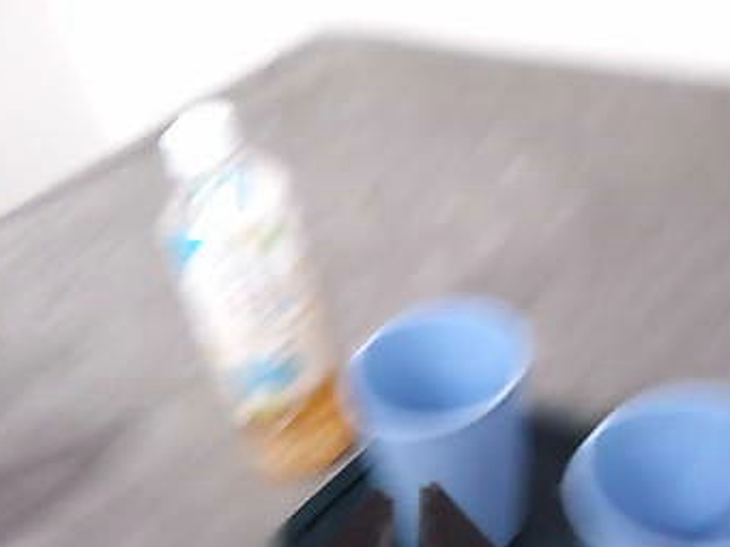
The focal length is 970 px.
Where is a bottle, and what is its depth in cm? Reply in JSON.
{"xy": [228, 226], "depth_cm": 45.2}
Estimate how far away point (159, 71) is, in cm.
141.3
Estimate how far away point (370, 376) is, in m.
0.46
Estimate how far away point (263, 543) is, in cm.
51.6
